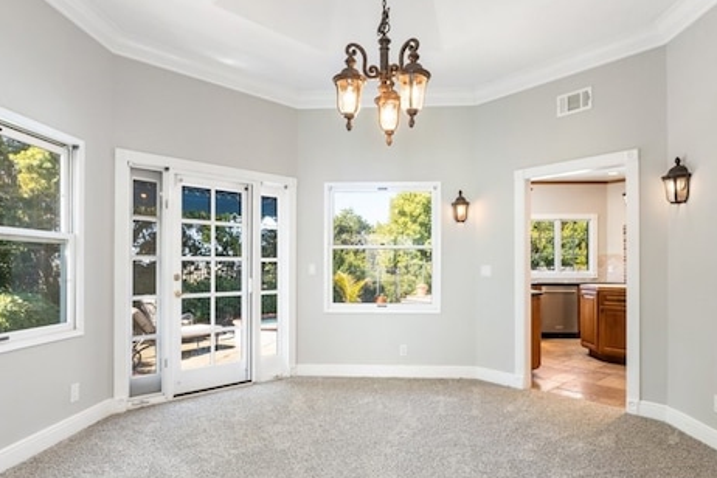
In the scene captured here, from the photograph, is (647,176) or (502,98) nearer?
(647,176)

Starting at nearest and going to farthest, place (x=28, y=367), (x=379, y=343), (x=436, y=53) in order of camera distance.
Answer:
(x=28, y=367) → (x=436, y=53) → (x=379, y=343)

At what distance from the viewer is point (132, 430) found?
340 centimetres

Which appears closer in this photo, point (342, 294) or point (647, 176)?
point (647, 176)

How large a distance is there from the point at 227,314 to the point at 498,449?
2.88 meters

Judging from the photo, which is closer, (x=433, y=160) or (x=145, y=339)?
(x=145, y=339)

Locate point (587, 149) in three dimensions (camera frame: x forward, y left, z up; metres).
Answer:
(4.09, -2.05, 0.79)

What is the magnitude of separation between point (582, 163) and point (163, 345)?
412cm

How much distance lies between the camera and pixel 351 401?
409cm

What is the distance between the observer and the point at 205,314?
14.6ft

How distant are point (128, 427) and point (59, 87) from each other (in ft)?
8.22

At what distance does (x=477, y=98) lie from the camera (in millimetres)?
4955

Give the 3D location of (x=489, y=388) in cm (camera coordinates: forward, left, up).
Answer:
(444, -130, -149)

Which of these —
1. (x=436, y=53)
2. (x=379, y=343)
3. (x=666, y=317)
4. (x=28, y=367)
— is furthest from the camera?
(x=379, y=343)

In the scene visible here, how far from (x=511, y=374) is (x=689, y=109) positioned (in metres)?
2.75

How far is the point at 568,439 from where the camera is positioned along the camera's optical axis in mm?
3137

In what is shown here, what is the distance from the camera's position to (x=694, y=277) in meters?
3.25

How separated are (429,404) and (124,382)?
8.57 feet

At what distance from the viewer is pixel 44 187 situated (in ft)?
10.8

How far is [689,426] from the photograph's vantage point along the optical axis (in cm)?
322

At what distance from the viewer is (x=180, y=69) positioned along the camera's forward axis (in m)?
4.32

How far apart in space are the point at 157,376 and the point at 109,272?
1060mm

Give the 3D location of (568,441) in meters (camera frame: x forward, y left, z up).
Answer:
(3.11, -1.48, -1.43)
